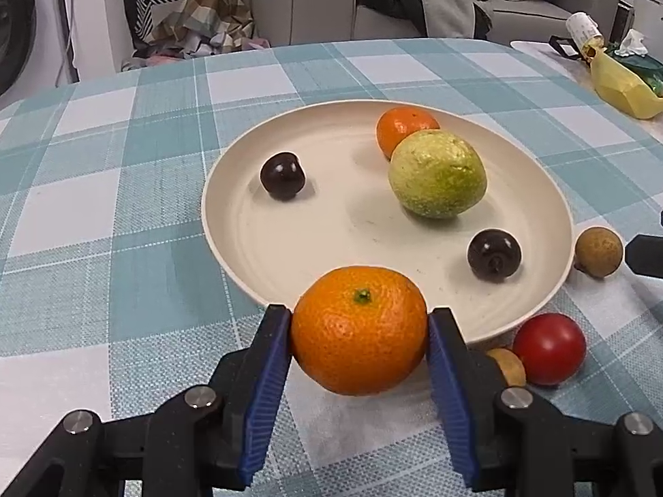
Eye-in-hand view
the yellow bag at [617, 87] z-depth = 26.5 inches.
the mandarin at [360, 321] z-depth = 4.6 inches.
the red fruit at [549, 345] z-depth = 6.5 inches.
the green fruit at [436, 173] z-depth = 8.9 inches.
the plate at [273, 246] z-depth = 9.1 inches.
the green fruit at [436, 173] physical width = 2.1 inches.
